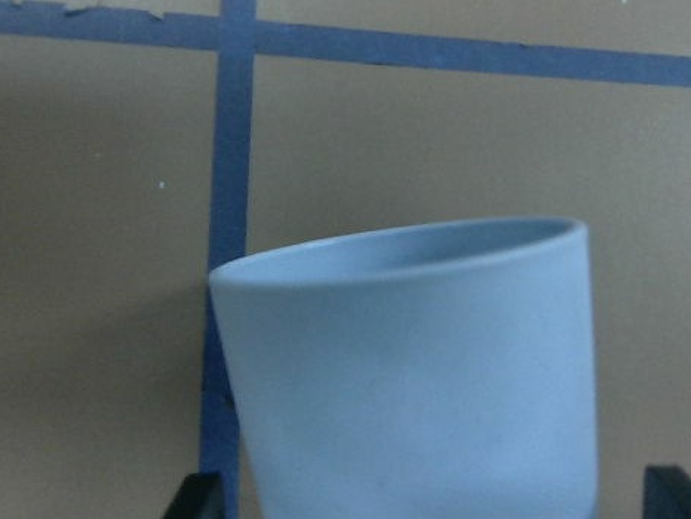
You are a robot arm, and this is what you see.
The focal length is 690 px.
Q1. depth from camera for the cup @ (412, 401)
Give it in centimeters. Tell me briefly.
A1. The depth is 15.6 cm.

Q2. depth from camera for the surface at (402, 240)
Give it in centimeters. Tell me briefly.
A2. The depth is 19.0 cm.

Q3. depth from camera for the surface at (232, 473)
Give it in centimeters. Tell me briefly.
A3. The depth is 18.5 cm.

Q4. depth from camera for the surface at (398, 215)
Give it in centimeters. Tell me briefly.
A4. The depth is 19.4 cm.

